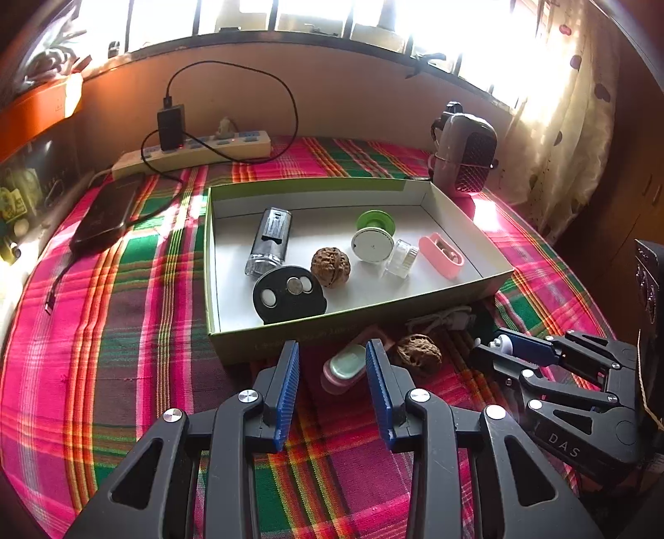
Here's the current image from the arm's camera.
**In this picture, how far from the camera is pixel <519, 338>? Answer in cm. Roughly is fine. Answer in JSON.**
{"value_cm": 14}

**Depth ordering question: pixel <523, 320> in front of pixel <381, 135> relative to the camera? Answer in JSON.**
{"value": true}

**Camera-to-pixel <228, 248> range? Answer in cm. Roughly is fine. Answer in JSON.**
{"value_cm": 19}

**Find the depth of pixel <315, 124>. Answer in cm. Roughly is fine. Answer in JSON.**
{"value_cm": 43}

